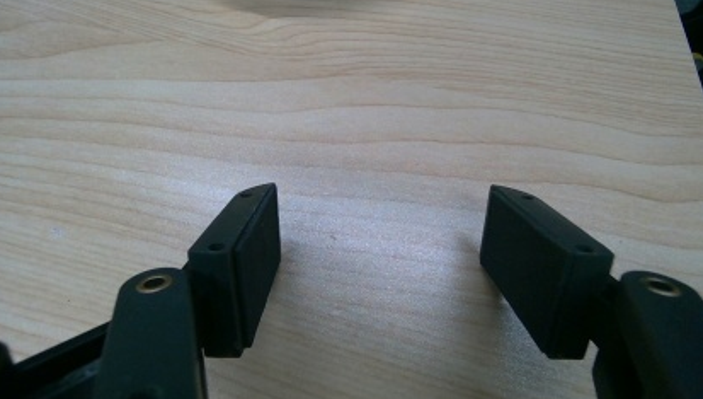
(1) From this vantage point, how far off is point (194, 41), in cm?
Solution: 15.2
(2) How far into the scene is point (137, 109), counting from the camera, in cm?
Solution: 13.4
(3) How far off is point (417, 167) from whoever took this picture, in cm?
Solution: 12.2
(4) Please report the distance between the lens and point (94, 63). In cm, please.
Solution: 14.6
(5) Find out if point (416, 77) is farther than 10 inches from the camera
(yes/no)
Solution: no
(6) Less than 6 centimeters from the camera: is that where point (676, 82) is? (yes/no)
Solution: no
